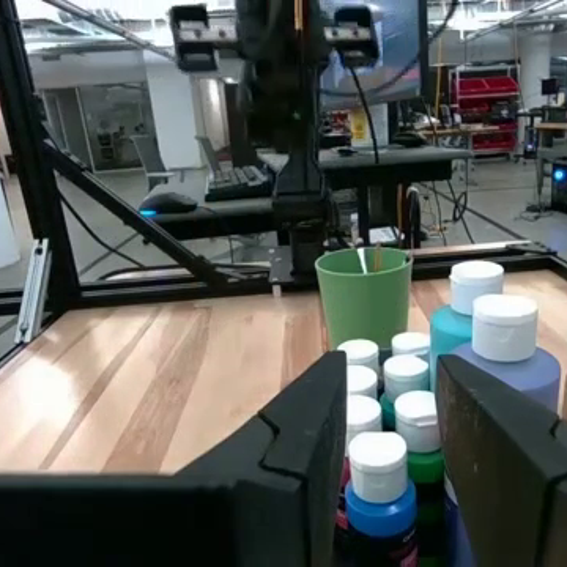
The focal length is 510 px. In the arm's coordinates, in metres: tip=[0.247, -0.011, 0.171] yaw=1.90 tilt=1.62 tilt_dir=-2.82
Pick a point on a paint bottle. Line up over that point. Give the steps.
Paint bottle: pixel (381, 457)
Where the gripper would land: below the image
Gap right in the image ≈ -0.001 m
Gap up in the image ≈ 0.092 m
Image right, in the arm's axes = (cos(yaw), sin(yaw)) = (cos(1.90), sin(1.90)) = (-0.323, 0.946)
Image up, in the arm's axes = (-sin(yaw), cos(yaw)) = (-0.946, -0.323)
Move = gap right × image right + gap up × image up = -0.001 × (-0.323, 0.946) + 0.092 × (-0.946, -0.323) = (-0.087, -0.031) m
Target = tip + move = (0.247, -0.011) + (-0.087, -0.031) = (0.160, -0.042) m
Distance to move = √((-0.087)² + (-0.031)²) = 0.092 m
Lined up before moving (within 0.02 m)? 0.092 ≥ 0.02, so no
